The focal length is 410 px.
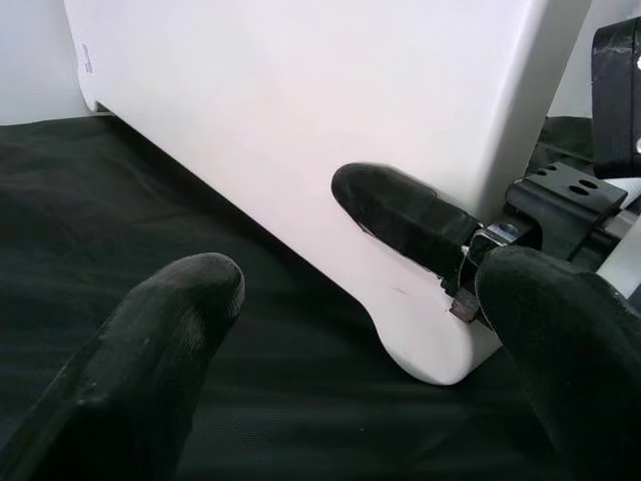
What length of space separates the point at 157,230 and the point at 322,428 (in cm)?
18.7

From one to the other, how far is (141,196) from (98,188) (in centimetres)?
4.1

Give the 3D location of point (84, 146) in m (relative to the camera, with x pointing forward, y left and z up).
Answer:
(0.411, 0.239, 0.093)

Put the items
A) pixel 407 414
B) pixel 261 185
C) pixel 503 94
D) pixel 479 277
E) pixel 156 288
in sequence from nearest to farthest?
1. pixel 156 288
2. pixel 479 277
3. pixel 503 94
4. pixel 407 414
5. pixel 261 185

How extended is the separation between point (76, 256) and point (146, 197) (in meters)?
0.084

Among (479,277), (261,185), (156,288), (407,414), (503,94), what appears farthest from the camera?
(261,185)

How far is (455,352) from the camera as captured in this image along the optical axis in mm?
175

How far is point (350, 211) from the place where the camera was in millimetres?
168

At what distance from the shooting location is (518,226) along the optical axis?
133 millimetres

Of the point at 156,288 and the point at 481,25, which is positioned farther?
the point at 481,25

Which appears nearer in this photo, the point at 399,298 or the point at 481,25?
the point at 481,25

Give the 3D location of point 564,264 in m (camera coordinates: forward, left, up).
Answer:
(0.080, -0.048, -0.005)

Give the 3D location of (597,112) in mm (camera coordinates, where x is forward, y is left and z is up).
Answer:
(133, -90, 41)

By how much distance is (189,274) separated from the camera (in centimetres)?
8.1

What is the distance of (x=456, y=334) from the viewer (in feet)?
0.557

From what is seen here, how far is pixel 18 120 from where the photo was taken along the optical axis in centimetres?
46.1

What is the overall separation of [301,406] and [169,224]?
0.582 ft

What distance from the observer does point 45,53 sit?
1.478ft

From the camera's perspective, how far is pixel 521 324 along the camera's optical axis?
0.083 m

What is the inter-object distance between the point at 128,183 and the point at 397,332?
0.268 m

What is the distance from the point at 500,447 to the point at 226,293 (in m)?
0.148

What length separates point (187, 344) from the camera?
69 mm

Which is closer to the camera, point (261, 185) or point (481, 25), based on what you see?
point (481, 25)
